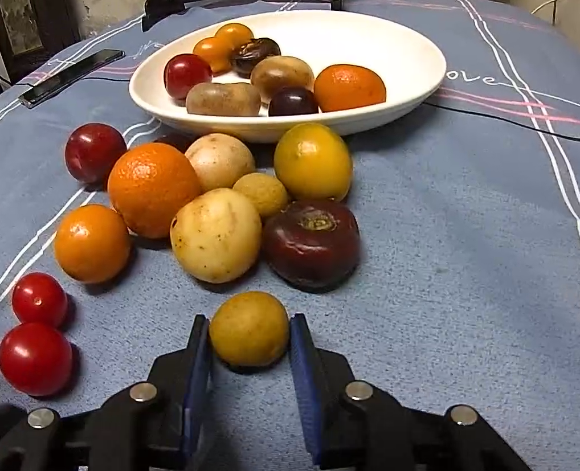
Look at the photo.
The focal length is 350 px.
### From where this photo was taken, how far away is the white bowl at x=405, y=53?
10.6 in

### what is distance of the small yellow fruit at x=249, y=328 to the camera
4.2 in

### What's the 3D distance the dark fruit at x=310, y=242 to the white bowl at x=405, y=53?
9.1 in

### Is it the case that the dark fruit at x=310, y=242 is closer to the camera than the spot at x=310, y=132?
yes

